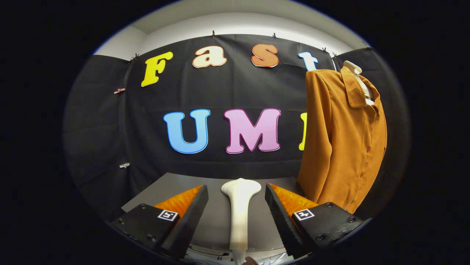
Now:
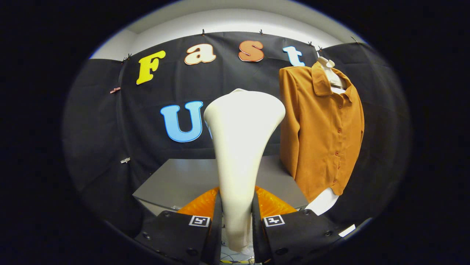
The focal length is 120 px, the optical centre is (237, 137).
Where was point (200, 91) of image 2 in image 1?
[208, 98]
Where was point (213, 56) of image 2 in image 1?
[224, 60]
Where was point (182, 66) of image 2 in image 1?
[189, 68]
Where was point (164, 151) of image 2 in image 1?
[165, 161]
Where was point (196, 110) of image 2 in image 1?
[203, 119]
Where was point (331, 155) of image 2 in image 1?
[356, 177]
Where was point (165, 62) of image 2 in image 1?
[172, 64]
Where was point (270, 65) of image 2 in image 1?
[285, 72]
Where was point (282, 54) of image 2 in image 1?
[298, 60]
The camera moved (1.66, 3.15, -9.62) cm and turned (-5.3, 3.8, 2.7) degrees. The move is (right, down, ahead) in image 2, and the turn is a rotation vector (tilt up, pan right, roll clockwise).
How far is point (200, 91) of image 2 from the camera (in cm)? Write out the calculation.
Match in image 1: (208, 98)
Lens distortion: too large to triangulate
Estimated depth ≈ 77.5 cm
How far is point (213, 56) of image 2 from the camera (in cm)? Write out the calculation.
Match in image 1: (224, 60)
Lens distortion: too large to triangulate
Estimated depth ≈ 69.7 cm
